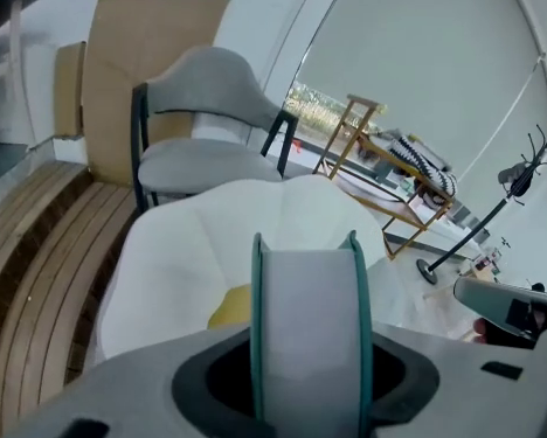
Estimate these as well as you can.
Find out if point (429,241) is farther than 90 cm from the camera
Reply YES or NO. YES
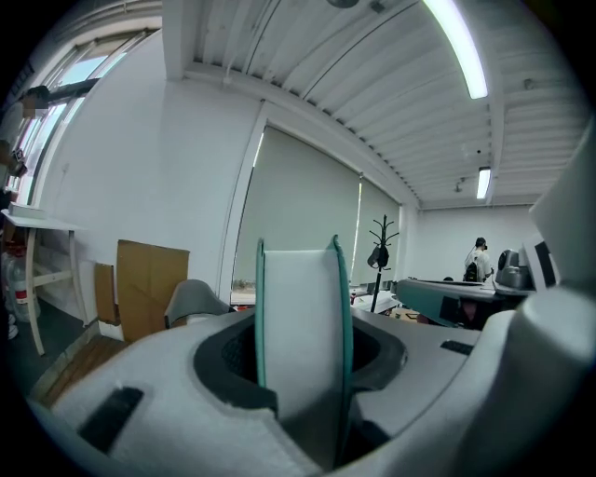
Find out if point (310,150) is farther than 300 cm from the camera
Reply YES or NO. NO
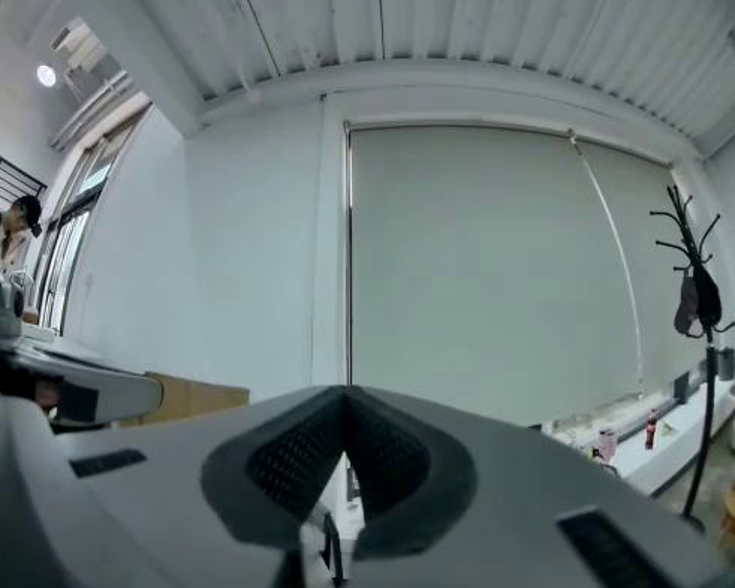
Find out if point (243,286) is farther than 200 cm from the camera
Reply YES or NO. NO
